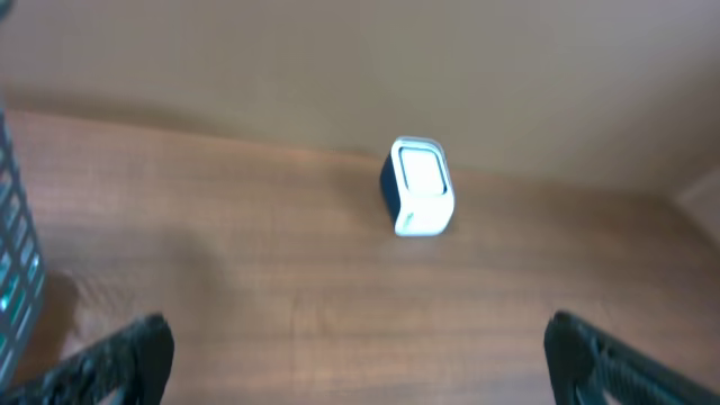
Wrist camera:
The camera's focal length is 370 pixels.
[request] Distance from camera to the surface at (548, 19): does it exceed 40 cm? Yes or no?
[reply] yes
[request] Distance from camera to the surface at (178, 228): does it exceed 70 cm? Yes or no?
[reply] no
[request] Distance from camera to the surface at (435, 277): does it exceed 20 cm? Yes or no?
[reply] yes
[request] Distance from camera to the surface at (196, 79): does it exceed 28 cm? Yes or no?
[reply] yes
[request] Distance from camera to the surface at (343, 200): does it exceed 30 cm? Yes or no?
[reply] yes
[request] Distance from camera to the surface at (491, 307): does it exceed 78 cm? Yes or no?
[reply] no
